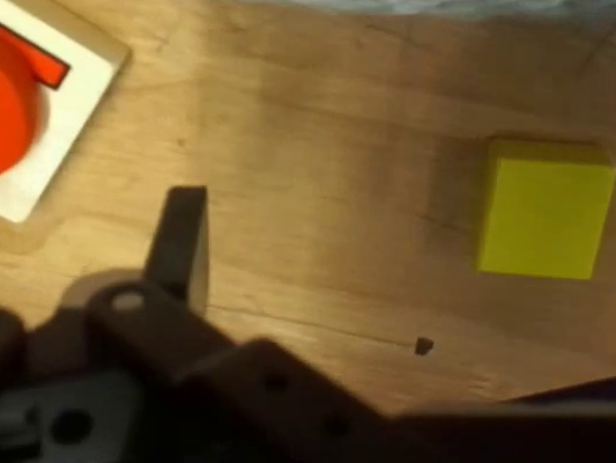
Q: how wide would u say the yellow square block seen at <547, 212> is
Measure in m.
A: Close to 0.028 meters.
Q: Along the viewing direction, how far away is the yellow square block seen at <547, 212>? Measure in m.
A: It's about 0.194 meters away.
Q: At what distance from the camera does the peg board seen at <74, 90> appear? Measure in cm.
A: Around 19.2 centimeters.
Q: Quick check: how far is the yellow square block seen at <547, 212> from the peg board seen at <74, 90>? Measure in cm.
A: ~11.1 centimeters
